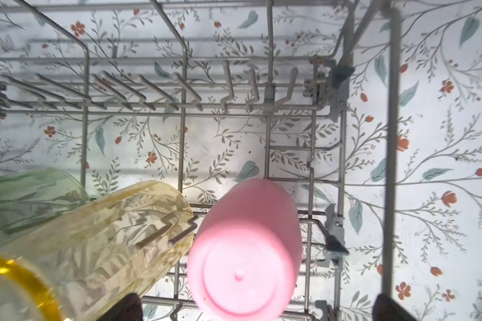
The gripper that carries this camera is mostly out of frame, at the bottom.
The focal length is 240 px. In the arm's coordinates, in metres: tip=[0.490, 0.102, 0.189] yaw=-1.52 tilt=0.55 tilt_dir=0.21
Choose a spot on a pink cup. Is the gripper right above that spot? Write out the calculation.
Pink cup: pixel (245, 258)
Where the gripper would land: (259, 279)
Error right in the picture ≈ -0.007 m
Error up in the picture ≈ 0.010 m
Picture right, in the arm's axes = (cos(yaw), sin(yaw)) = (cos(-1.52), sin(-1.52)) = (0.051, -0.999)
Picture up, in the arm's axes = (-sin(yaw), cos(yaw)) = (0.999, 0.051)
Move = error right × picture right + error up × picture up = -0.007 × (0.051, -0.999) + 0.010 × (0.999, 0.051) = (0.010, 0.008) m
Target = tip + move = (0.490, 0.102) + (0.010, 0.008) = (0.500, 0.110) m
Distance to move = √(0.010² + 0.008²) = 0.013 m
Lined up (within 0.02 m)? 0.013 < 0.02, so yes
